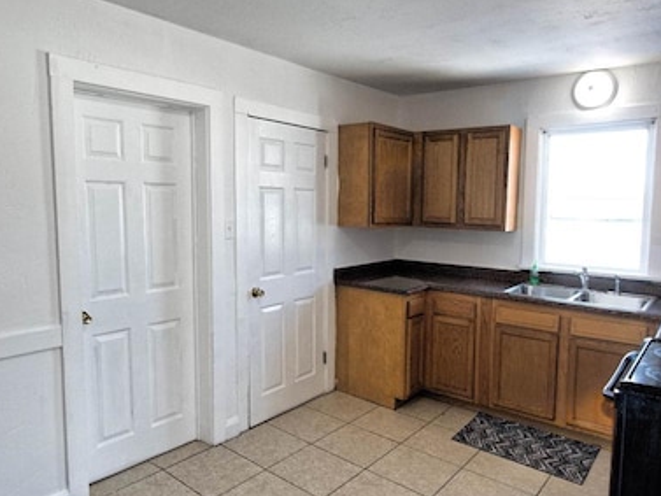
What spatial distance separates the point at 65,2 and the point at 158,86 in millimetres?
537

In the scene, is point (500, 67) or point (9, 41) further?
point (500, 67)

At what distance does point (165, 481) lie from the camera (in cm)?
261

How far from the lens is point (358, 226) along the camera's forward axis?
382 centimetres

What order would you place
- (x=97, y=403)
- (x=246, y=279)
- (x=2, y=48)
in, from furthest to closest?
1. (x=246, y=279)
2. (x=97, y=403)
3. (x=2, y=48)

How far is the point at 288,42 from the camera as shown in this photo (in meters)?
2.88

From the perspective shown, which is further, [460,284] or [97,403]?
[460,284]

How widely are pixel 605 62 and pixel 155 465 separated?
3673 millimetres

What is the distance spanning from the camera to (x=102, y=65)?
229 cm

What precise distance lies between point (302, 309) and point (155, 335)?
1112 millimetres

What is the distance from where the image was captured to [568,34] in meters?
2.71

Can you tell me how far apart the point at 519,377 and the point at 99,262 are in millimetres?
2659

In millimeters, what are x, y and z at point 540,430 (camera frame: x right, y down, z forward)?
(1353, 1174, 3278)

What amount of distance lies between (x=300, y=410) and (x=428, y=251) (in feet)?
5.72

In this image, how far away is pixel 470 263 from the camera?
4088 mm

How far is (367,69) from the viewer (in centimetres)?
345

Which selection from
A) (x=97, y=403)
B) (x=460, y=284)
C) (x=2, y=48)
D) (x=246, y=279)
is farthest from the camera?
(x=460, y=284)

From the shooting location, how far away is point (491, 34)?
2.70m

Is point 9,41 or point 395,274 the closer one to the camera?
point 9,41

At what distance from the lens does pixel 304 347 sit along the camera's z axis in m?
3.62

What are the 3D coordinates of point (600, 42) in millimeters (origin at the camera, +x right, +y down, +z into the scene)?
(1524, -1164, 2848)

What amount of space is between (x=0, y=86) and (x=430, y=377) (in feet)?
10.2

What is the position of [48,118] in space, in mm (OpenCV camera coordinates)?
(-1238, -570, 2125)
